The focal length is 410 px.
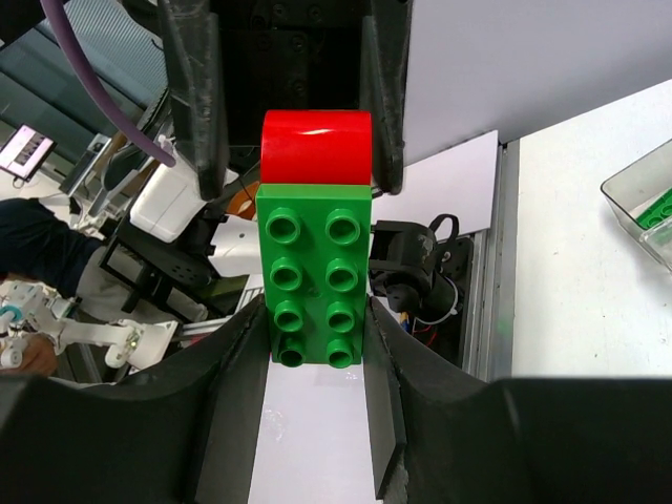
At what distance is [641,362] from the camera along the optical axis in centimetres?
35.6

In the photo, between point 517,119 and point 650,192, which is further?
point 517,119

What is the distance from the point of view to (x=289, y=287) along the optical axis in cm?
12.3

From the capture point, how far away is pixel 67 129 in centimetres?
380.8

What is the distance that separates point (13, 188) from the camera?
2476 mm

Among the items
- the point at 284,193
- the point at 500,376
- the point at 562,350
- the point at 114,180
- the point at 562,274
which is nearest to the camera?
the point at 500,376

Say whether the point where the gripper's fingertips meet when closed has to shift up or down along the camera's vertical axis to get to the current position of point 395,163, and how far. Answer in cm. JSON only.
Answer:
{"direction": "up", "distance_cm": 4.7}

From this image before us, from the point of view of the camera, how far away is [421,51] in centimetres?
57.3

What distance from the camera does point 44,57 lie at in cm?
361.4

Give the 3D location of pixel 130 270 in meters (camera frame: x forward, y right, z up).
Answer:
(2.196, -1.104, -0.065)

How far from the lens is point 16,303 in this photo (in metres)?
0.921

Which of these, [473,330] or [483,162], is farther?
[483,162]

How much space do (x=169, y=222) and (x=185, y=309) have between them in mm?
2305

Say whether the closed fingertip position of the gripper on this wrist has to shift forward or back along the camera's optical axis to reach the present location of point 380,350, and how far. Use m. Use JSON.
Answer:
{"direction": "back", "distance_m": 0.046}

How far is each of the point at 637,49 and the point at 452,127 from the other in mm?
251

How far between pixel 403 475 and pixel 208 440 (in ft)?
0.118

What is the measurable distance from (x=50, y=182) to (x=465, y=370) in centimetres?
311.4

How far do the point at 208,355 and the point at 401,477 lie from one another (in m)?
0.047

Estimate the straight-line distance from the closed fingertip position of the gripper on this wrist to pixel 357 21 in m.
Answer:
0.124

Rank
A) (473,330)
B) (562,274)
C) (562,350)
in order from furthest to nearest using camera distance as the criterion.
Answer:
(473,330), (562,274), (562,350)

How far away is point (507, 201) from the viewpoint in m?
0.562

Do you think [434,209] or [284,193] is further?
[434,209]

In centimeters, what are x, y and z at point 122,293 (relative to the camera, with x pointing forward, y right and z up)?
(216.7, -113.5, -18.6)

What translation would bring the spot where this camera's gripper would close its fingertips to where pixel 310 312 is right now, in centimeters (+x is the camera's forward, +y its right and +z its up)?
(-1.8, -0.2, -0.1)

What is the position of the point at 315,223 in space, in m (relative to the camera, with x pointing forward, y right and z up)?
(0.116, -0.006, 0.010)

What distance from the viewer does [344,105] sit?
0.650 ft

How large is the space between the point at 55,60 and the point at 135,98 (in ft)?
2.389
